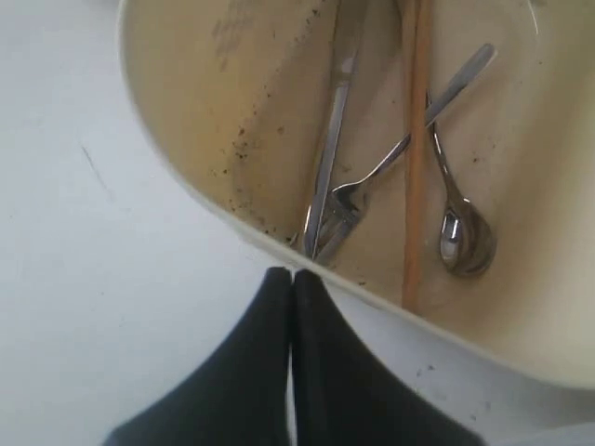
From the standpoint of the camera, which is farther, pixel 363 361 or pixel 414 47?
pixel 414 47

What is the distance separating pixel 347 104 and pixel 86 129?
152 millimetres

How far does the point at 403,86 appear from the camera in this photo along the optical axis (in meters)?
0.28

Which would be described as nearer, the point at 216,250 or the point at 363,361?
the point at 363,361

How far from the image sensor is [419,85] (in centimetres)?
27.5

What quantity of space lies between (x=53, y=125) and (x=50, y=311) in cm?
10.5

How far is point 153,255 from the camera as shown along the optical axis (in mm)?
251

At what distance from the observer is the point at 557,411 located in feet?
0.80

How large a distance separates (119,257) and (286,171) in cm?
10.3

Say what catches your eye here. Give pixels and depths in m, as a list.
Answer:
- knife (331,157): 0.263 m

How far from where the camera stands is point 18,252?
0.25 m

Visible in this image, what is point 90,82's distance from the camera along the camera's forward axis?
273 mm

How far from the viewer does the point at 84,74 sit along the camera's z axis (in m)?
0.27

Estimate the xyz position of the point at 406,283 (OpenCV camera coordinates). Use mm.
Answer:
(61, 44, 254)

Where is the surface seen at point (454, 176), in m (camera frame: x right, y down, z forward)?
(0.092, -0.017, 0.269)

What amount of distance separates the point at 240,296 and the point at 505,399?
0.15 metres

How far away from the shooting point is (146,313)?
0.796 feet
